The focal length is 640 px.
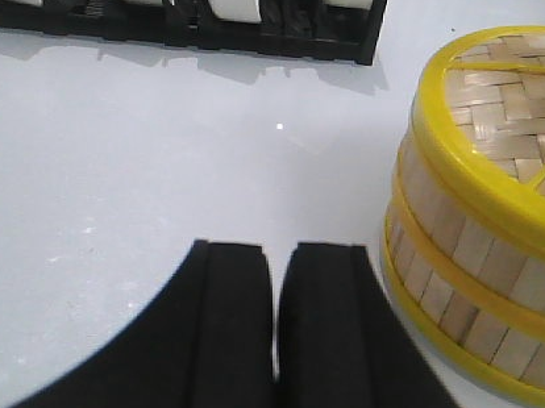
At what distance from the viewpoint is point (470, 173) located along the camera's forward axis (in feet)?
1.10

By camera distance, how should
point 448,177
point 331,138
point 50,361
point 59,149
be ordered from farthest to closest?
point 331,138
point 59,149
point 50,361
point 448,177

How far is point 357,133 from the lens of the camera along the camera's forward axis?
1.909ft

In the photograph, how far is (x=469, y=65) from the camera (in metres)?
0.40

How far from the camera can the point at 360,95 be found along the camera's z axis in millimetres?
627

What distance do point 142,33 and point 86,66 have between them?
70mm

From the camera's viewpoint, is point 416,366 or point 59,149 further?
point 59,149

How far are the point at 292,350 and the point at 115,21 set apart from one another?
60.0cm

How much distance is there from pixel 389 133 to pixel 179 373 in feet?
1.73

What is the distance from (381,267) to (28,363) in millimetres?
237

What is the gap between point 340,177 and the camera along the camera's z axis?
0.54 meters

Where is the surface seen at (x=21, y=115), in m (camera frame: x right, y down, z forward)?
(-0.211, -0.075, 0.543)

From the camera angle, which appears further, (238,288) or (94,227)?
(94,227)

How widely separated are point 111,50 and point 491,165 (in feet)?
1.39

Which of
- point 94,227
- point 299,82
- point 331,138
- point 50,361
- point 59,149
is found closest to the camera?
point 50,361

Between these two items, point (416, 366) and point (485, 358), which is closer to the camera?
point (416, 366)

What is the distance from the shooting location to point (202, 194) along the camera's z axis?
500 mm

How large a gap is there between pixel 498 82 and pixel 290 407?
13.45 inches

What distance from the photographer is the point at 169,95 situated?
1.932ft

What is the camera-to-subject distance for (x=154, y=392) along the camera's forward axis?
0.08m

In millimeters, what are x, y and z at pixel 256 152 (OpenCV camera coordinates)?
(-14, -44, 545)

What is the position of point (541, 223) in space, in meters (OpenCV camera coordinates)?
(0.130, 0.009, 0.315)

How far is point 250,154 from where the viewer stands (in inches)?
21.36
